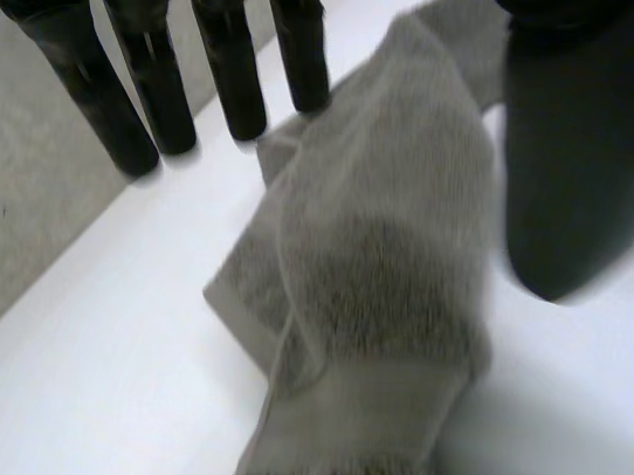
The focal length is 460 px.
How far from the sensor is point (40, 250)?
2.185 ft

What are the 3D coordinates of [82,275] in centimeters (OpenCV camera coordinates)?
(-29.9, 4.8, 57.0)

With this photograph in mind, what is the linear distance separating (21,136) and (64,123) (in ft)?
0.201

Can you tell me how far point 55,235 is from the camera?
0.676 meters

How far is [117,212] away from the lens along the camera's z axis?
0.662 m

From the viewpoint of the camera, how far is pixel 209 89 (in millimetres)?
790

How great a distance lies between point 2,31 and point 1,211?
0.809 feet

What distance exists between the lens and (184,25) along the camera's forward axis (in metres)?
0.746

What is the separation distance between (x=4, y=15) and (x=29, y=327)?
0.419 metres

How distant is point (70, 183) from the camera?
678mm

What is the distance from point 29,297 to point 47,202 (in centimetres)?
14.1

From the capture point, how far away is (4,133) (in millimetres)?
615

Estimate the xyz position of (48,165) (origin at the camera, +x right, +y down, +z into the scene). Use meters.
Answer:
(-0.396, -0.106, 0.655)

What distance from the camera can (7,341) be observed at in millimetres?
567

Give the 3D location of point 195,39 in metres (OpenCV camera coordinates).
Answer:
(-0.205, -0.336, 0.761)

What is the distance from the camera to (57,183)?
2.186 feet
